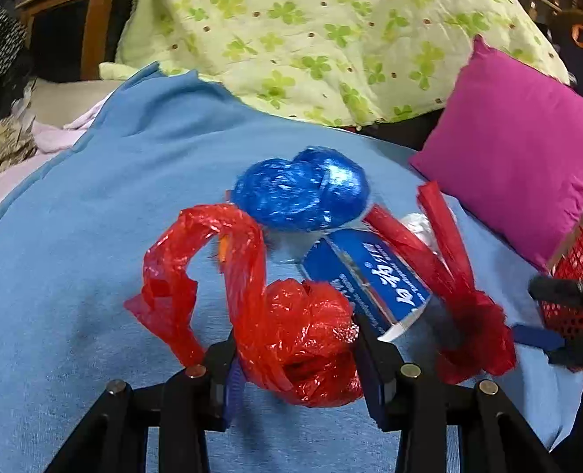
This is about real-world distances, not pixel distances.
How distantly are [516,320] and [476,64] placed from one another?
503 mm

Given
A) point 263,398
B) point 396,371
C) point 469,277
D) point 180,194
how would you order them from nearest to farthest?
1. point 396,371
2. point 263,398
3. point 469,277
4. point 180,194

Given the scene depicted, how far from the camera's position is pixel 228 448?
4.49 inches

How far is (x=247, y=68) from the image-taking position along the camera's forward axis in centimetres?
67.4

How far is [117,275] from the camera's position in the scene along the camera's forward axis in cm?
18.6

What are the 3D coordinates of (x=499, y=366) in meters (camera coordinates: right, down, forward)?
(0.141, 0.087, 0.128)

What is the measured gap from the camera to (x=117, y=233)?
219mm

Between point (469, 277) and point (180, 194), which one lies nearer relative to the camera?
point (469, 277)

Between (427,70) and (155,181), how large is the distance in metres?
0.771

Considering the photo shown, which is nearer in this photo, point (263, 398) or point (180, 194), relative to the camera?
point (263, 398)

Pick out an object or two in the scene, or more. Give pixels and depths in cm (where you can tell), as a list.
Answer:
- blue plastic bag (300, 190): 18.5 cm
- crumpled red plastic bag (300, 336): 9.3 cm
- red mesh basket (578, 274)
- blue-and-white carton (366, 274): 18.7 cm
- green clover-print quilt (322, 27): 72.5 cm
- magenta pillow (521, 155): 33.0 cm

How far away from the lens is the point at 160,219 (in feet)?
0.813

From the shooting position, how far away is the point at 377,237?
223 millimetres

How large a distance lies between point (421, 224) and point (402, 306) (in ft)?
0.307

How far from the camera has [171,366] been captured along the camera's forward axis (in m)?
0.144

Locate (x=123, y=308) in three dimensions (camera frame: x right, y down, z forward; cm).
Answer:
(-12.3, 5.1, 16.5)

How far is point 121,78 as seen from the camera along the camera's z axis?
52.7 cm

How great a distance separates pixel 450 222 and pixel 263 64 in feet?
2.501
